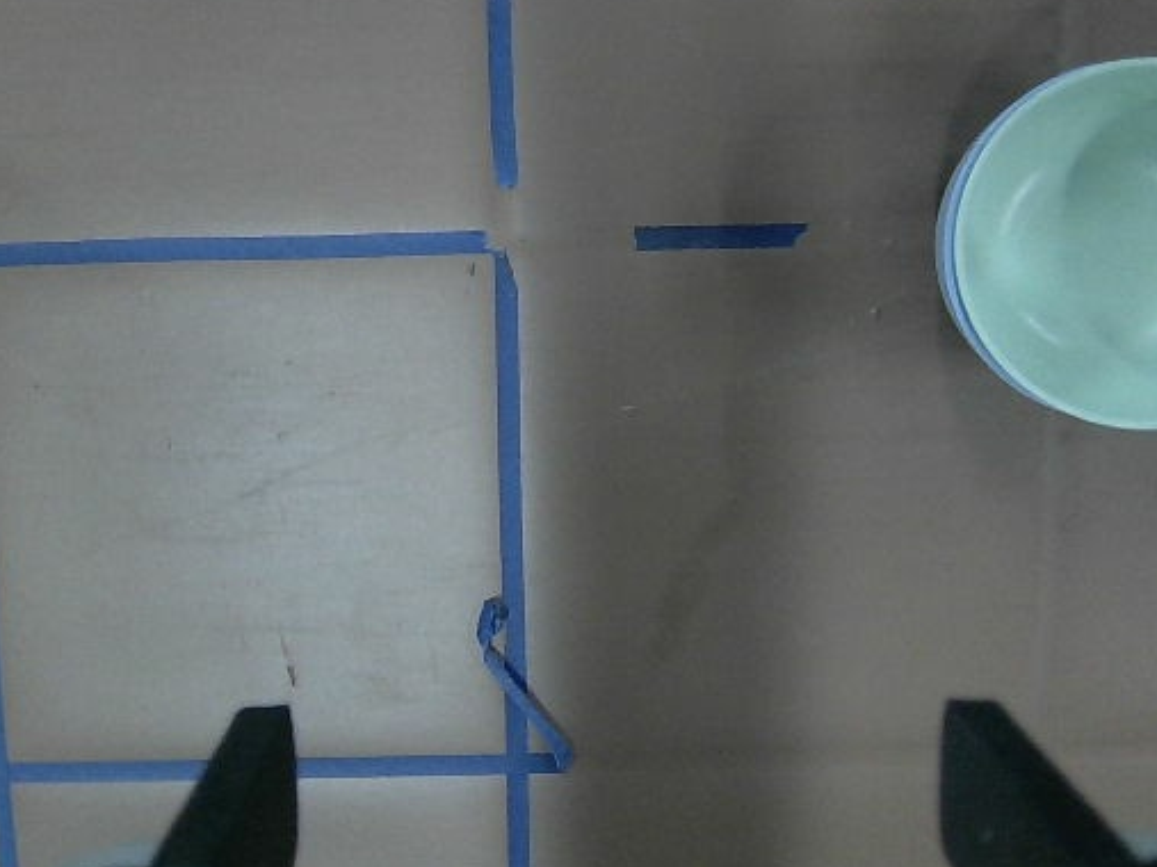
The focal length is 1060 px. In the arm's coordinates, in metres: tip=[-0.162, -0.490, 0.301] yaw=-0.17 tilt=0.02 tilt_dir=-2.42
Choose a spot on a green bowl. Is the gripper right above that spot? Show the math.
Green bowl: pixel (1101, 249)
Going straight down, the gripper lands at: (577, 384)
Offset right in the picture ≈ 0.221 m
Offset up in the picture ≈ 0.056 m
Picture right, in the arm's axes = (cos(yaw), sin(yaw)) = (cos(-0.17), sin(-0.17)) = (0.986, -0.169)
Picture up, in the arm's axes = (-sin(yaw), cos(yaw)) = (0.169, 0.986)
Move = offset right × picture right + offset up × picture up = 0.221 × (0.986, -0.169) + 0.056 × (0.169, 0.986) = (0.227, 0.018) m
New position = tip + move = (-0.162, -0.490) + (0.227, 0.018) = (0.065, -0.472) m
Distance to move = √(0.227² + 0.018²) = 0.228 m
Lined up (within 0.02 m)? 0.228 ≥ 0.02, so no
